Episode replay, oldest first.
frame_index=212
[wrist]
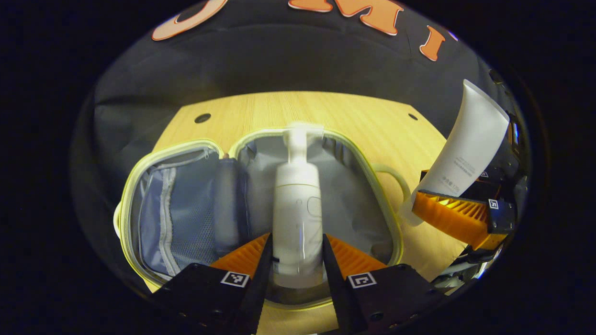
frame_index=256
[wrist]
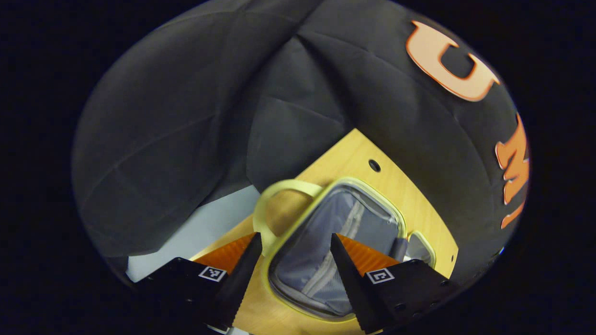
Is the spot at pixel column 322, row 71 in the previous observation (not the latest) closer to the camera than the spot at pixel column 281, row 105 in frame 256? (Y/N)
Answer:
Y
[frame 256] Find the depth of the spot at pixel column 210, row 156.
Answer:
Around 65.5 cm
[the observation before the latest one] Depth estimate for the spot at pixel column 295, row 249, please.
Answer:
Around 11.5 cm
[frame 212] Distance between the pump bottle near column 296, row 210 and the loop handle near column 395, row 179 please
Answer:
Around 29.7 cm
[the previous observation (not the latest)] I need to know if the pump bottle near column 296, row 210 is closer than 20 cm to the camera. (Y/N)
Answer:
Y
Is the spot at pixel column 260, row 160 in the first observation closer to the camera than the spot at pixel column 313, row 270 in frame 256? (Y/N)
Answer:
N
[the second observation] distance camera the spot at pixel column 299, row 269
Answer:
Around 19.7 cm
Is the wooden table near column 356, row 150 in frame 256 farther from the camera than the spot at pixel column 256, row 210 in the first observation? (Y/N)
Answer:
Y
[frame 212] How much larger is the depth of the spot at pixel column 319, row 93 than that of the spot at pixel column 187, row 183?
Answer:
Around 32.7 cm
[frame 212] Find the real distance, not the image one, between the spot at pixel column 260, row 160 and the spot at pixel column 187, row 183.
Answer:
Around 14.8 cm
